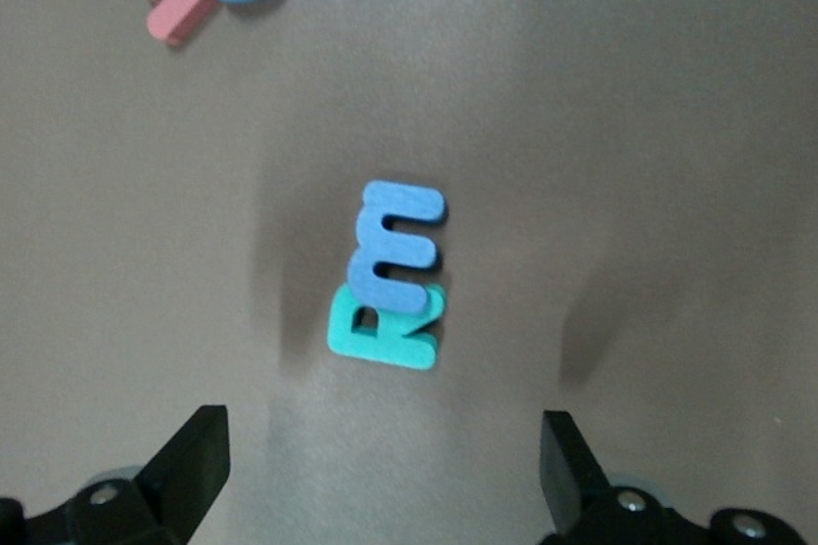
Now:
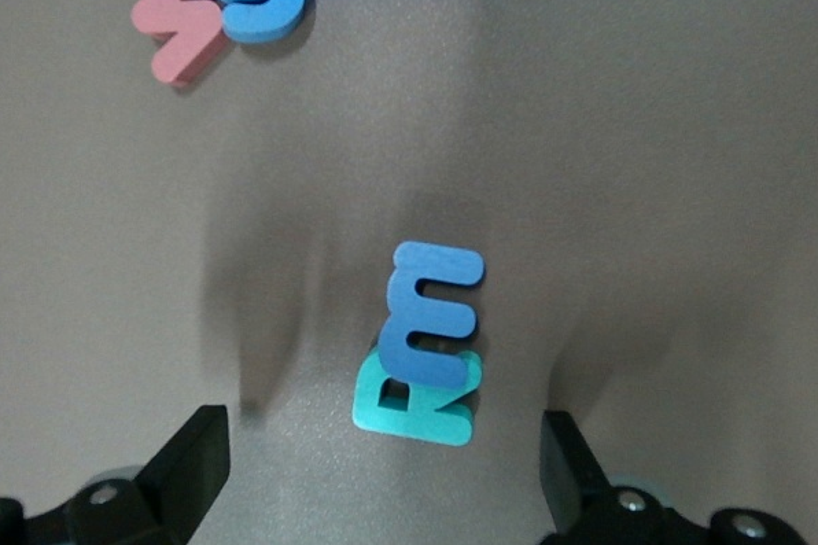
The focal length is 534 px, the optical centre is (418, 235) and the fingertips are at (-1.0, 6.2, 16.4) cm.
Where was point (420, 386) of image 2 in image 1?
[388, 314]
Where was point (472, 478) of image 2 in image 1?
[438, 401]
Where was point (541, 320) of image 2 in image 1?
[499, 255]
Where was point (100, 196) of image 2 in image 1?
[105, 144]
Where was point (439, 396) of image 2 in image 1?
[406, 323]
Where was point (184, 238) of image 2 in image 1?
[179, 181]
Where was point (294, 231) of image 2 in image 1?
[276, 174]
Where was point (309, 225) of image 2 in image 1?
[289, 169]
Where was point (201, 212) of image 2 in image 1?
[193, 158]
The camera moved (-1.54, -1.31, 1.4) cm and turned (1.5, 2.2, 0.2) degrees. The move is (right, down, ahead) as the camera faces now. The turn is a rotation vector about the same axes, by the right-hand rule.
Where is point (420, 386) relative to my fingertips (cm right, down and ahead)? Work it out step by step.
Same point in image 1: (388, 314)
Lens distortion: small
With the camera's turn undone = (388, 314) rotated by (-1.5, -2.2, -0.2) degrees = (368, 329)
Disparity in y = 329 - 386 = -57 px
Pixels from centre = 329 - 235 = 94 px
Depth = (focal length * move down - pixels from centre * move ahead) / disparity = (534 * (-1.31) - 94 * 1.4) / (-57) = (-699.54 - 131.6) / (-57) = -831.14 / (-57) = 14.6 cm
Right of the camera = (x - centre x) * depth / focal length = (420 - 418) * 14.6 / 534 = 0.1 cm
Down from the camera = (y - centre y) * depth / focal length = (386 - 235) * 14.6 / 534 = 4.1 cm
From the fingertips = (right, down, depth) - fingertips = (0.1, 4.1, 14.6) - (-1.0, 6.2, 16.4) = (1.1, -2.1, -1.8) cm
Between the fingers? no
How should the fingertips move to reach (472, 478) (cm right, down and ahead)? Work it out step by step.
Same point in image 1: (438, 401)
Lens distortion: small
With the camera's turn undone = (438, 401) rotated by (-1.5, -2.2, -0.2) degrees = (418, 416)
Disparity in y = 416 - 478 = -62 px
Pixels from centre = 416 - 235 = 181 px
Depth = (focal length * move down - pixels from centre * move ahead) / disparity = (534 * (-1.31) - 181 * 1.4) / (-62) = (-699.54 - 253.4) / (-62) = -952.94 / (-62) = 15.4 cm
Right of the camera = (x - centre x) * depth / focal length = (472 - 418) * 15.4 / 534 = 1.6 cm
Down from the camera = (y - centre y) * depth / focal length = (478 - 235) * 15.4 / 534 = 7.0 cm
From the fingertips = (right, down, depth) - fingertips = (1.6, 7.0, 15.4) - (-1.0, 6.2, 16.4) = (2.6, 0.8, -1.0) cm
Between the fingers? maybe
